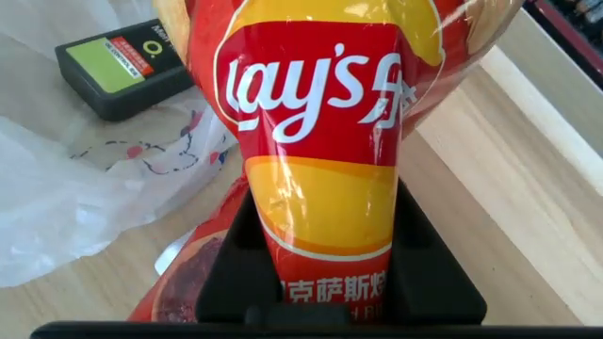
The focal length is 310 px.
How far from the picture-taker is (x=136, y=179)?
0.560 feet

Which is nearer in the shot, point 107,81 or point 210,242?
point 210,242

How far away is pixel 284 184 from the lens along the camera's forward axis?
0.219 feet

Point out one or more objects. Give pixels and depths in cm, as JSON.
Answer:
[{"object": "shopping bag", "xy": [85, 188], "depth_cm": 14.8}, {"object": "chip bag", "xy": [316, 141], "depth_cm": 6.5}]

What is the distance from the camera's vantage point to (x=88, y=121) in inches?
10.00

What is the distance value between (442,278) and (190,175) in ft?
0.608

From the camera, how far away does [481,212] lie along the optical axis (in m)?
0.429

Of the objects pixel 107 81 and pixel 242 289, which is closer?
pixel 242 289

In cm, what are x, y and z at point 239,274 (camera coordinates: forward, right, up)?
(7.2, -1.3, -2.5)

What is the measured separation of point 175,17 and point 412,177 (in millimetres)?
436

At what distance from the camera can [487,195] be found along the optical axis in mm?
414

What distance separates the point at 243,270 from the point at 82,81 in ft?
0.784

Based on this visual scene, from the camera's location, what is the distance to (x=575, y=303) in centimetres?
41.3

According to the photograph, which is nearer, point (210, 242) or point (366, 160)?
point (366, 160)

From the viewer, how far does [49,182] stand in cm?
14.4

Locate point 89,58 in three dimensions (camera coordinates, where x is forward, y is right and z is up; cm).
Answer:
(24.2, -16.4, 8.7)

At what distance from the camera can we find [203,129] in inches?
8.58
